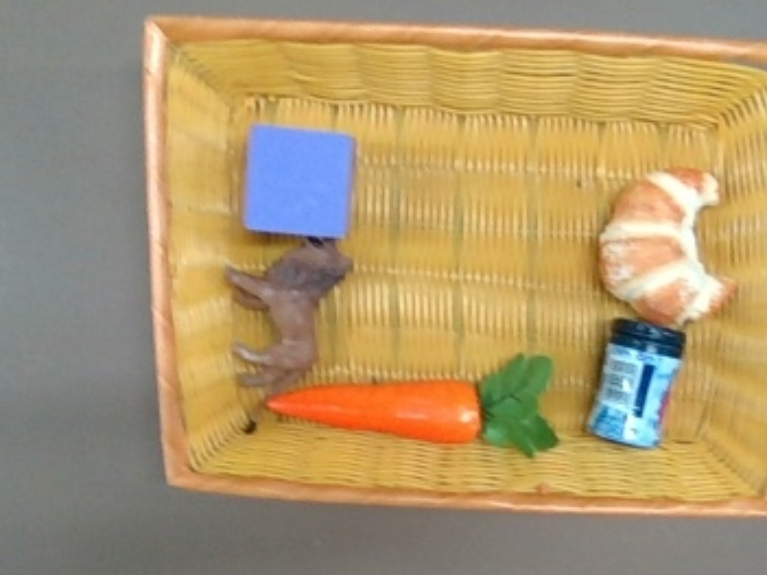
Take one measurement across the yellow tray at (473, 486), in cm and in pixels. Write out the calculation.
Real size ≈ 28.1 cm
Opposite edges: (464, 502), (481, 30)
Apparent size = √((481 − 464)² + (502 − 30)²) = 472 px
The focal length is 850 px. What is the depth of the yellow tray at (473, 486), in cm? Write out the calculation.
Distance from the camera = focal length × real size / apparent size = 850 × 28.1 / 472 = 50.6 cm
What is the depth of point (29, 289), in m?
0.574
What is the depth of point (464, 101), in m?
0.542
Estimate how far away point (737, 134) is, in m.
0.535
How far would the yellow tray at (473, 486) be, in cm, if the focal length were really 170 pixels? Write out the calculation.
Distance from the camera = focal length × real size / apparent size = 170 × 28.1 / 472 = 10.1 cm
